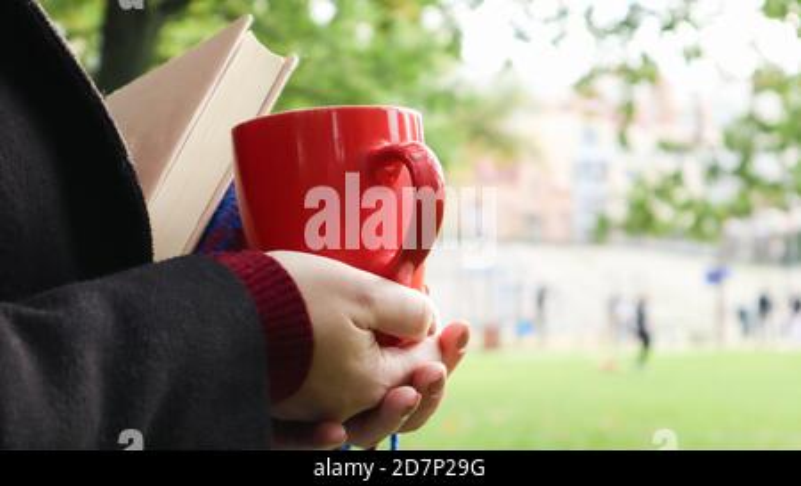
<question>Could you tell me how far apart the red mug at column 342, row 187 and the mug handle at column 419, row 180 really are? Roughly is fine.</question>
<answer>40 mm</answer>
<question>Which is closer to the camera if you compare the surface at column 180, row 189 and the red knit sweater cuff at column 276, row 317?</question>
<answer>The red knit sweater cuff at column 276, row 317</answer>
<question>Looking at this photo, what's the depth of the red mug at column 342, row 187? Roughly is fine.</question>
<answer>763 mm</answer>
